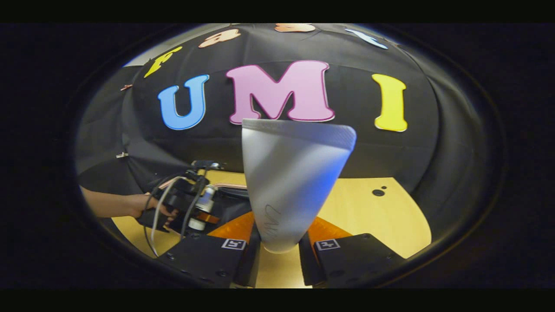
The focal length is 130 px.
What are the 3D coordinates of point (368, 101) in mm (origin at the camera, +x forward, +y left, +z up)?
(322, -334, 271)

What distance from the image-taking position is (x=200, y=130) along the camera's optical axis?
0.52 metres

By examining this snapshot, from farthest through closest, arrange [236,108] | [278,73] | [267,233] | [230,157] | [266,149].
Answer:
1. [230,157]
2. [236,108]
3. [278,73]
4. [267,233]
5. [266,149]

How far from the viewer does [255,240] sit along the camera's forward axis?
8.2 cm

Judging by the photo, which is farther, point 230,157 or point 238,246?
point 230,157

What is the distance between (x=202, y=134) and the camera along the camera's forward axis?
53.4 centimetres

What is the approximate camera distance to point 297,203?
6.2cm

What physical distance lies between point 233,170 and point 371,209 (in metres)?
0.65

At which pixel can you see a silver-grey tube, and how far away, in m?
(294,182), 0.056 m

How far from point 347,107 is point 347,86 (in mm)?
94

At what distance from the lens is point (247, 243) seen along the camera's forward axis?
0.242 ft

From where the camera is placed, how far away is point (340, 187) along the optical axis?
0.50 metres

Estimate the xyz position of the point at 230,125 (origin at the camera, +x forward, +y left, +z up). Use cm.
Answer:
(48.7, 19.1, 19.0)

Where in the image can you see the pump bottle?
(204,203)

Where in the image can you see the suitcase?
[229, 201]

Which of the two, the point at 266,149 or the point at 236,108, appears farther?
the point at 236,108

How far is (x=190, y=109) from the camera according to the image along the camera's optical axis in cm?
45.7

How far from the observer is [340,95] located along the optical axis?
34.3cm

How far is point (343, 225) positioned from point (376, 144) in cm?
38.2

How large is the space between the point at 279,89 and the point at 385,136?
0.47 m

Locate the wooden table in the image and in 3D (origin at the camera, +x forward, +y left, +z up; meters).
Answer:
(369, 212), at (0.332, -0.311, -0.176)
